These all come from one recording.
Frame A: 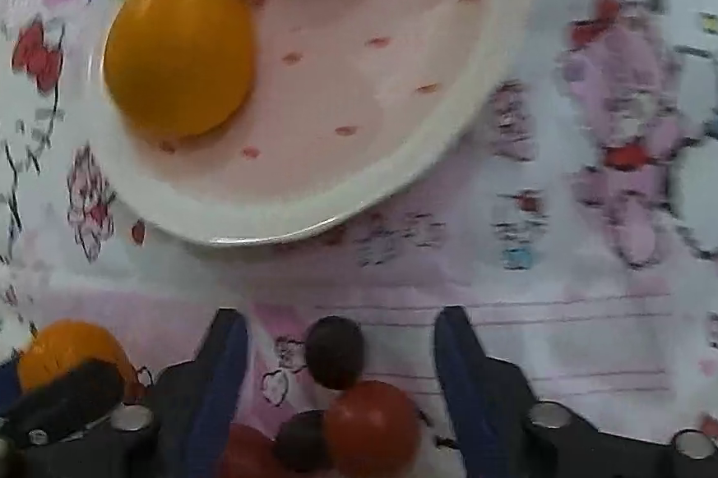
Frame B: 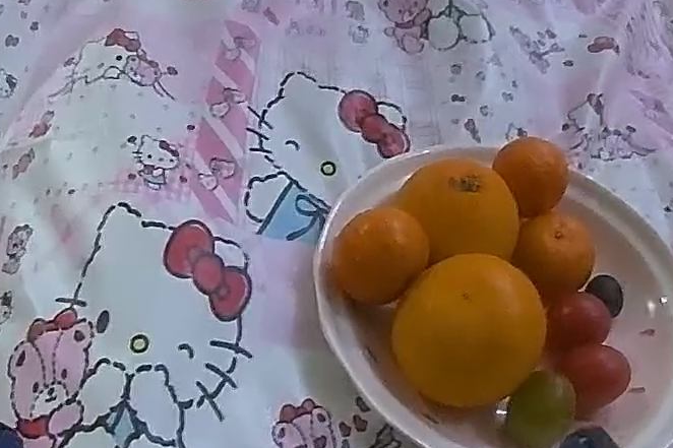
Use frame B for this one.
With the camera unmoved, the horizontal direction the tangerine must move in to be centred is left.
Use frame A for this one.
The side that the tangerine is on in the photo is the left.
